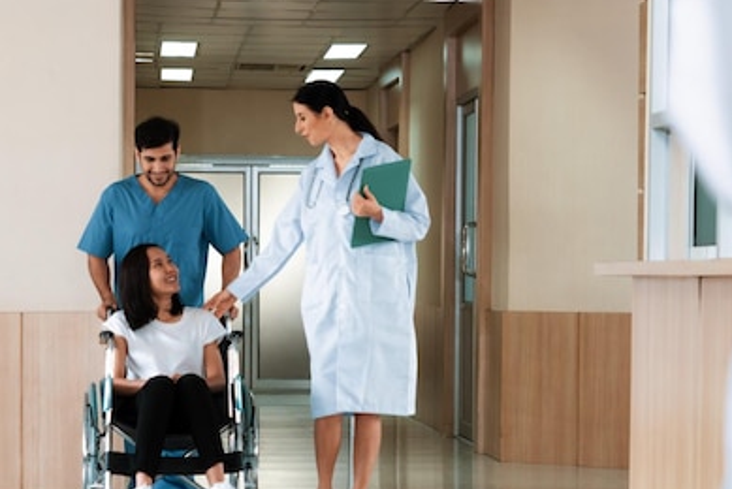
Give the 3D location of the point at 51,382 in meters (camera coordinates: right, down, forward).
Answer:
(-1.32, 0.58, 7.41)

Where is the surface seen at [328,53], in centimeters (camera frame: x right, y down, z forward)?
(-30, -150, 1389)

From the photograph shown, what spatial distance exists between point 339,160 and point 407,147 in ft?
23.8

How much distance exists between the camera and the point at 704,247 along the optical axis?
4839 millimetres

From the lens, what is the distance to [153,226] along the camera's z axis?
21.3ft

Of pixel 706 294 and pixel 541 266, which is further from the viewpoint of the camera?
pixel 541 266

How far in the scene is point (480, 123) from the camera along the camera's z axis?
9832 mm

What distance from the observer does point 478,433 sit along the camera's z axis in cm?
992

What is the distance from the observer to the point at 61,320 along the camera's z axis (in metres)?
7.43

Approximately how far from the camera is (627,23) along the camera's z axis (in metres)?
9.30

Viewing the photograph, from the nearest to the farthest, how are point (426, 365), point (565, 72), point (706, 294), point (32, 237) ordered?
point (706, 294) < point (32, 237) < point (565, 72) < point (426, 365)

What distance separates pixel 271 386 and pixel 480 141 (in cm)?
699

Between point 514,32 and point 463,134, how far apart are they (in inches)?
74.5

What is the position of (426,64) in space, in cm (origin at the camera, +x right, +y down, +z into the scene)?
(44, -130, 1270)

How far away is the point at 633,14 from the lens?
9.28m

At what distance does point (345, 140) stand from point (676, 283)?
2023 millimetres

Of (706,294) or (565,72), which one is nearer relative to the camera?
(706,294)

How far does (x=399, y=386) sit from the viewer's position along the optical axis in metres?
5.98

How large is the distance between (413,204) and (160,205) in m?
1.08

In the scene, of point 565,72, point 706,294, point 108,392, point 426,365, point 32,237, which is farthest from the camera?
point 426,365

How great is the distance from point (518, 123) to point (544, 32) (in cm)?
51

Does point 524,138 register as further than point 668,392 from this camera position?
Yes

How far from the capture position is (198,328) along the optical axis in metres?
6.09
